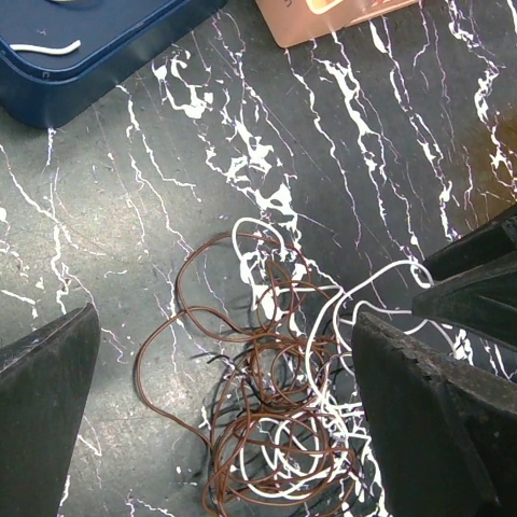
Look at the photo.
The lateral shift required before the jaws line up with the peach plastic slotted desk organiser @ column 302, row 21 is 2.0 inches to the right.
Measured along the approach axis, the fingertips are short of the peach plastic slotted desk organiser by 9.3 inches.
